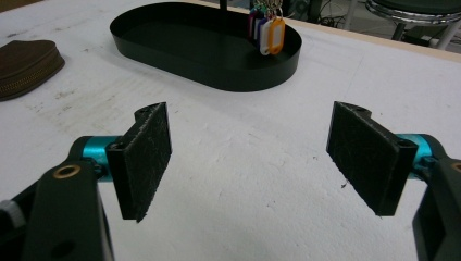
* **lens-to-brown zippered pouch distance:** 28.2 centimeters
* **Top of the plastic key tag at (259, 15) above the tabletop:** 5.9 centimeters
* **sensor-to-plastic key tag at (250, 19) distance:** 29.7 centimeters
